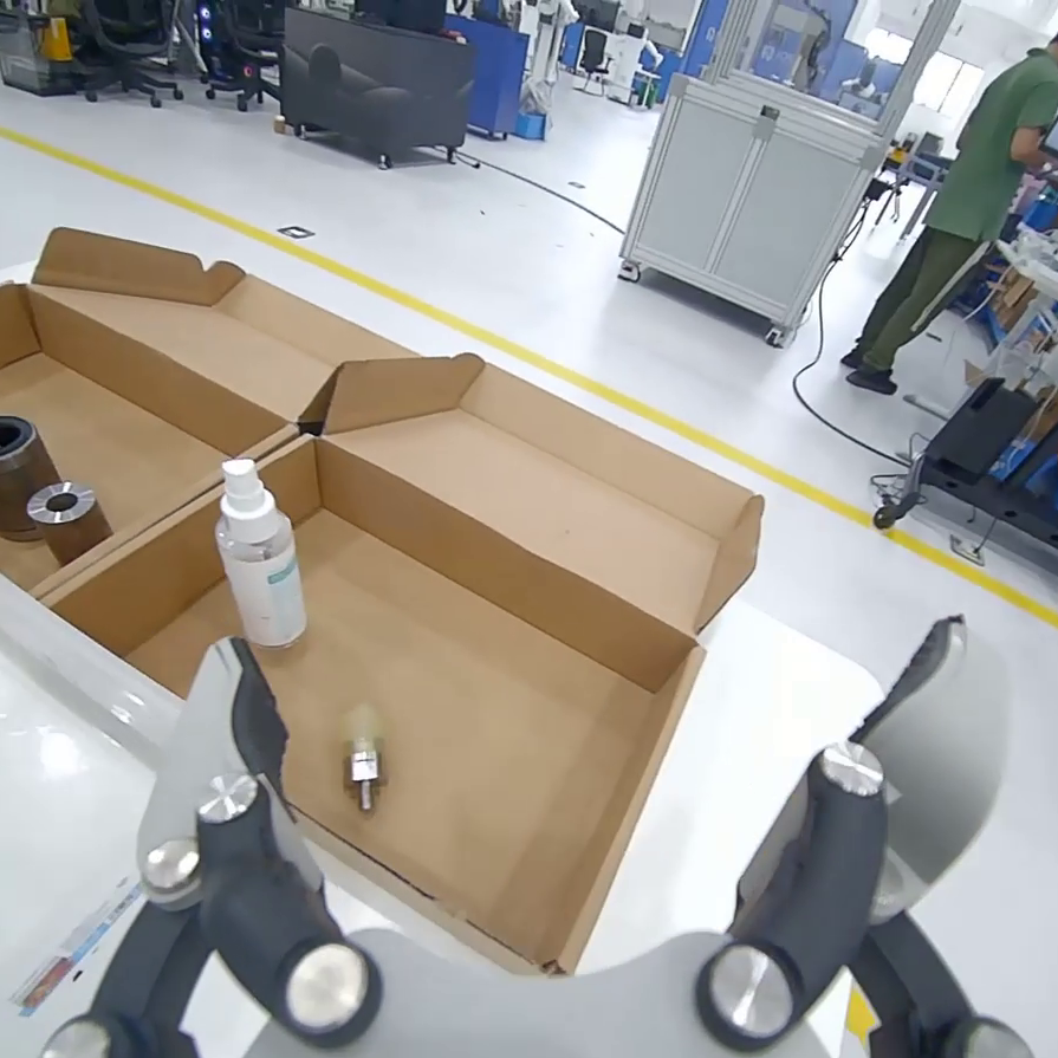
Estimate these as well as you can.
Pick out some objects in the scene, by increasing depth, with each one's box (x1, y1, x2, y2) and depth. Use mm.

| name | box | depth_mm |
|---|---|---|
| clear spray bottle | [215, 459, 306, 648] | 301 |
| dark metal cylinder | [26, 481, 112, 564] | 340 |
| open cardboard box | [46, 357, 761, 969] | 428 |
| gray metal cabinet | [621, 0, 956, 345] | 2045 |
| black leather sofa | [280, 7, 475, 168] | 2690 |
| black office chair | [76, 0, 183, 108] | 2838 |
| black office chair | [197, 0, 285, 112] | 3099 |
| blue cabinet | [446, 14, 528, 138] | 3493 |
| black office chair | [576, 27, 611, 97] | 4960 |

